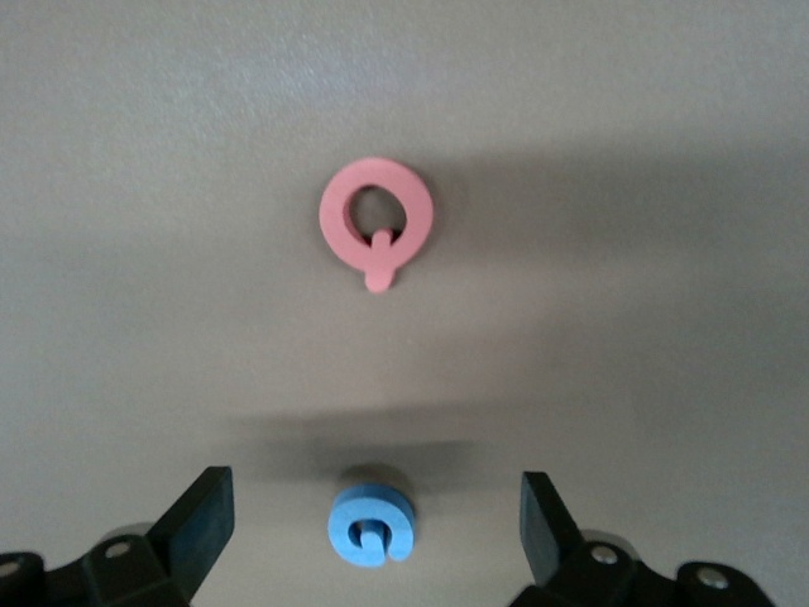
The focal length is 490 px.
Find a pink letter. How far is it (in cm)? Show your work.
Position in the image: (377, 234)
Edge pixels: (335, 174), (415, 254)
Span in the image = sqrt((415 - 335)^2 + (254 - 174)^2) = 113 px
Physical span: about 3.2 cm
Distance from the camera = focal length * physical span / span in the image = 490 * 3.2 / 113 = 13.9 cm
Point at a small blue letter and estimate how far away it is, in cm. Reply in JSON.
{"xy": [372, 529], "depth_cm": 18.1}
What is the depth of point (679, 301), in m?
0.151
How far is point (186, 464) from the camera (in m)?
0.184
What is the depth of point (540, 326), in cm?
15.7
